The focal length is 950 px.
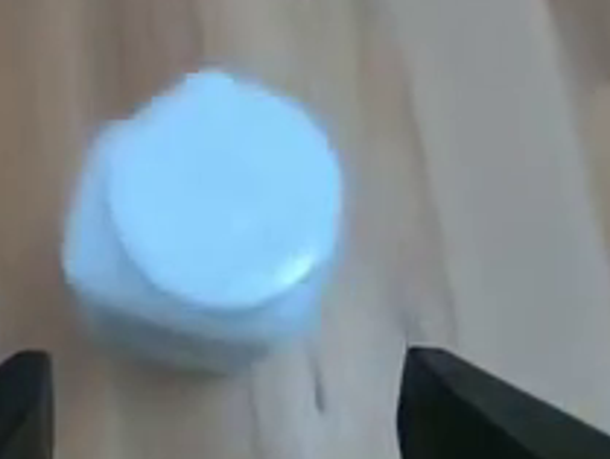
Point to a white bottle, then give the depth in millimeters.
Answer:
(205, 226), 153 millimeters

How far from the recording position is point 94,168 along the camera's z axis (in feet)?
0.57

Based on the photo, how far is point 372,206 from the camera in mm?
251

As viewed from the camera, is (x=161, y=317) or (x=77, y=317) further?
(x=77, y=317)

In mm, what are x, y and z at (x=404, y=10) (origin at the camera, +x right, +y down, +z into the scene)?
(26, -60, 269)

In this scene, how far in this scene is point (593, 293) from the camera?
0.26 meters

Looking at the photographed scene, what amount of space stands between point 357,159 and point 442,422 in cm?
16.3

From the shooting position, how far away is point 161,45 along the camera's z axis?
250 mm

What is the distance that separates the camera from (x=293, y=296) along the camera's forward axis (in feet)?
0.52

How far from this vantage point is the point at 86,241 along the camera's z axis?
16.7cm

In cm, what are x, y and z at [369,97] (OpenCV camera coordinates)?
(1.6, -3.5, 25.9)

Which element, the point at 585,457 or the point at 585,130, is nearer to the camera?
the point at 585,457

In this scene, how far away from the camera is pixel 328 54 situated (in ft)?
0.85

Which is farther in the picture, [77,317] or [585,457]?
[77,317]

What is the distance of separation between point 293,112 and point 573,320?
124mm

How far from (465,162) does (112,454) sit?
11.8 cm

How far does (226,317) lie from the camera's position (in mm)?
155

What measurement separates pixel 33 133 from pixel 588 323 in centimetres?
14.9
